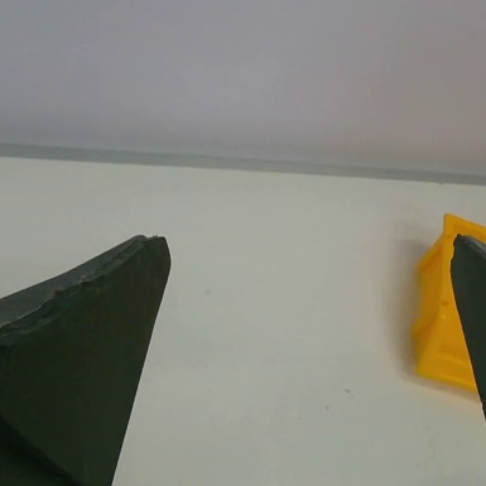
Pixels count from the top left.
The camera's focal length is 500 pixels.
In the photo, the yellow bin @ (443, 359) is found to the right of the gripper.
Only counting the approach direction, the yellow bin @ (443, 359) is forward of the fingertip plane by 10.3 cm.
